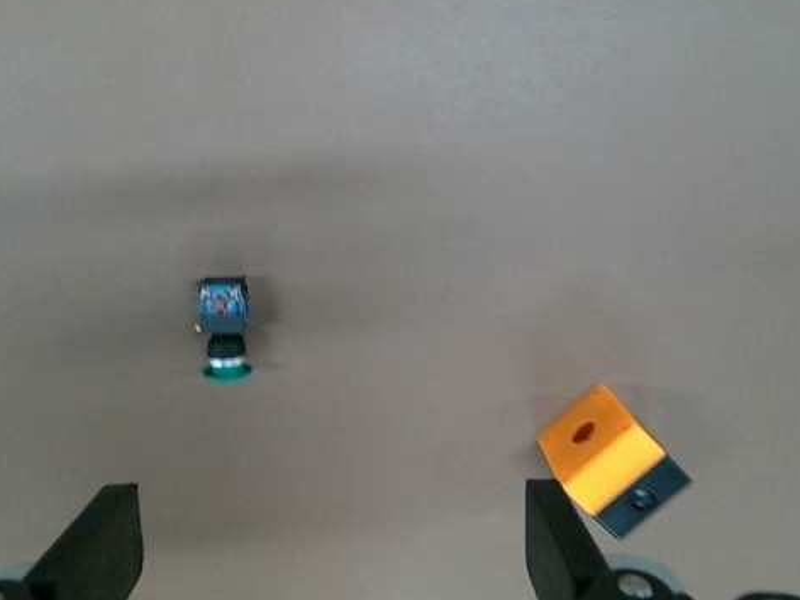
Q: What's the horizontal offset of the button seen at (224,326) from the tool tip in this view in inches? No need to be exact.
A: 4 inches to the left.
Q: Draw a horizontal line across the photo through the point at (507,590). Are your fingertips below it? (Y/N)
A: N.
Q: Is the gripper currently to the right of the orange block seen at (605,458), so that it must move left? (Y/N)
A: N.
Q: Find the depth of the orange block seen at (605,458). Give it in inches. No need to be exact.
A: 18 inches.
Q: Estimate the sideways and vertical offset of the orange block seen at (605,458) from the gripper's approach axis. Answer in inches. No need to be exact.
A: 7 inches to the right; 5 inches down.
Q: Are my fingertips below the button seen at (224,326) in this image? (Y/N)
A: Y.
